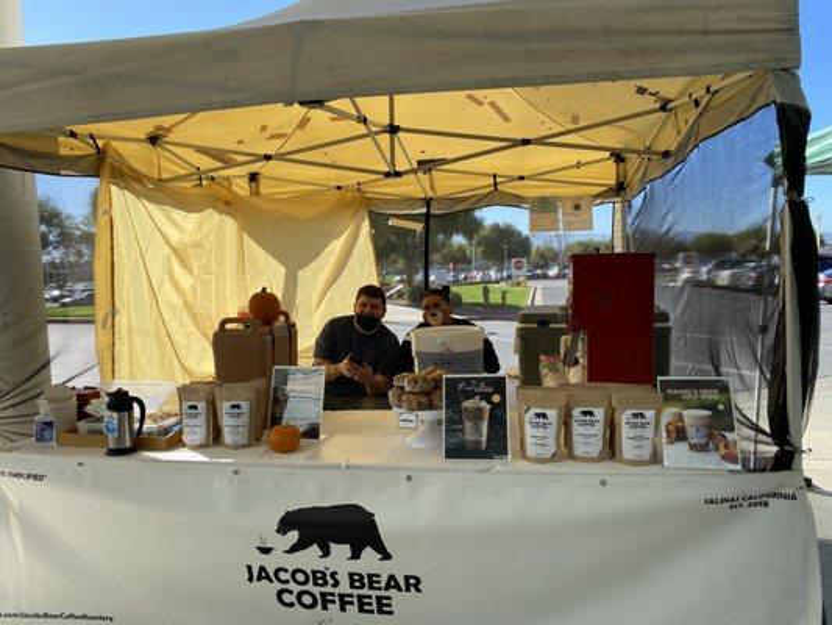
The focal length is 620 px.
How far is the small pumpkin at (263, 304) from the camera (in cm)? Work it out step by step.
Opposite edges: (250, 296), (279, 318)
True size: about 17.6 cm
Size in the image = sqrt((279 - 250)^2 + (318 - 296)^2) = 36 px
Depth = focal length * true size / size in the image = 620 * 17.6 / 36 = 303.1 cm
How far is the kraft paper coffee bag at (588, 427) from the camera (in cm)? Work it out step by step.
Opposite edges: (588, 385), (588, 461)
True size: about 21.8 cm
Size in the image = 461 - 385 = 76 px
Depth = focal length * true size / size in the image = 620 * 21.8 / 76 = 177.8 cm
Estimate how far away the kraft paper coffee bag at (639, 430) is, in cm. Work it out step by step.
Opposite edges: (636, 387), (636, 465)
True size: about 21.9 cm
Size in the image = 465 - 387 = 78 px
Depth = focal length * true size / size in the image = 620 * 21.9 / 78 = 174.1 cm
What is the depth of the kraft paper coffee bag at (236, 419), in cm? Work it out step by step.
Opposite edges: (238, 382), (238, 448)
True size: about 20.9 cm
Size in the image = 448 - 382 = 66 px
Depth = focal length * true size / size in the image = 620 * 20.9 / 66 = 196.3 cm
